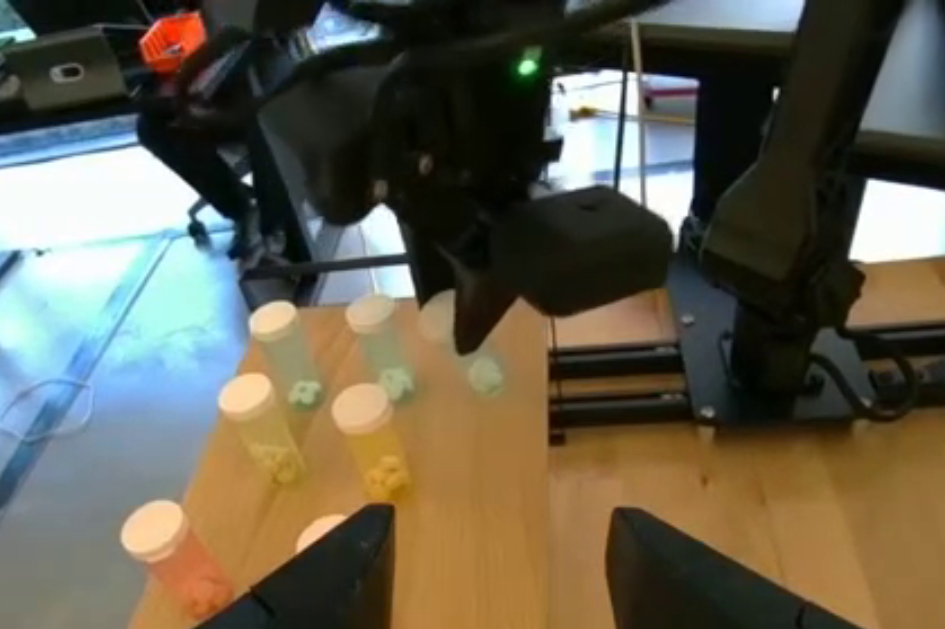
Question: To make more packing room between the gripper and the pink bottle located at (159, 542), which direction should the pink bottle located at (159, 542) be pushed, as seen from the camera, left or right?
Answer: Left

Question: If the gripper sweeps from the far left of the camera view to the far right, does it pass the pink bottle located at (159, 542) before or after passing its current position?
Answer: Before

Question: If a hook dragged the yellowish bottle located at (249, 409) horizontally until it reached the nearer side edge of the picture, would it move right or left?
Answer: Left

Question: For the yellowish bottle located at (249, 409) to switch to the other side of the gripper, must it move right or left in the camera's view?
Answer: Right

